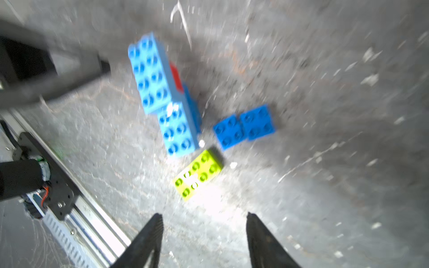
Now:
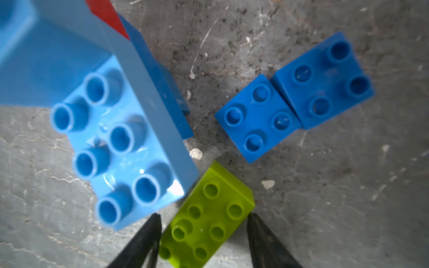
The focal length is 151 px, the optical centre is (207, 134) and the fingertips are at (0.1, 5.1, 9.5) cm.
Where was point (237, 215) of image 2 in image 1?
[214, 172]
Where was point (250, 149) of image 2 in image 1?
[223, 144]
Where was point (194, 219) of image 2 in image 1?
[193, 170]
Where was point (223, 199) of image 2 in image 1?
[209, 164]
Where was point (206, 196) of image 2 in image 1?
[202, 161]
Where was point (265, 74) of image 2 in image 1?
[236, 114]
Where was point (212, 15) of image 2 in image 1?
[220, 80]
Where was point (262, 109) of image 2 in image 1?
[231, 128]
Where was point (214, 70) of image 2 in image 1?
[217, 106]
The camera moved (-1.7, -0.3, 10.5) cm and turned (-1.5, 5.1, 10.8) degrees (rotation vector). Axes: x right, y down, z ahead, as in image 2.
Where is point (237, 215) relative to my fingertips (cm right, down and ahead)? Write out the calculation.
In image 1: (214, 172)
Lens distortion: small
Without the rotation = (214, 172) rotated by (1.5, -5.1, -10.8) degrees = (207, 167)
Disparity in y = 167 - 215 = -48 px
Pixels from centre = 167 - 134 = 33 px
Depth = (focal length × move down - pixels from centre × move ahead) / disparity = (151 × (-0.3) - 33 × 10.5) / (-48) = (-45.3 - 346.5) / (-48) = -391.8 / (-48) = 8.2 cm
Right of the camera ≈ 1.6 cm
Down from the camera ≈ 4.1 cm
From the fingertips = (right, down, depth) - fingertips = (1.6, 4.1, 8.2) - (0.1, 5.1, 9.5) = (1.5, -1.0, -1.3) cm
Between the fingers? maybe
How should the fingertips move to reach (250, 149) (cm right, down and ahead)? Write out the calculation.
In image 1: (223, 144)
Lens distortion: small
Without the rotation = (223, 144) rotated by (1.5, -5.1, -10.8) degrees = (211, 138)
Disparity in x = 211 - 250 = -39 px
Pixels from centre = 211 - 207 = 4 px
Depth = (focal length × move right - pixels from centre × move ahead) / disparity = (151 × (-1.7) - 4 × 10.5) / (-39) = (-256.7 - 42) / (-39) = -298.7 / (-39) = 7.7 cm
Right of the camera = (x - centre x) × depth / focal length = (250 - 207) × 7.7 / 151 = 2.2 cm
Down from the camera = (y - centre y) × depth / focal length = (149 - 134) × 7.7 / 151 = 0.8 cm
From the fingertips = (right, down, depth) - fingertips = (2.2, 0.8, 7.7) - (0.1, 5.1, 9.5) = (2.1, -4.3, -1.8) cm
Between the fingers? no
